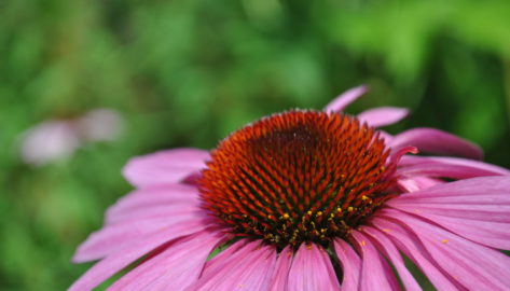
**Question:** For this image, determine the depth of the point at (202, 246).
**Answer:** 0.166 m

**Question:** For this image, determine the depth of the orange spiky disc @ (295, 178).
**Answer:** 0.169 m

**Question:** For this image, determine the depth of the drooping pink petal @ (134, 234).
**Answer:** 0.178 m

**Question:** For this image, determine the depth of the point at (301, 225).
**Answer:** 0.163 m

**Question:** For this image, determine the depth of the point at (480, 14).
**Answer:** 0.266 m

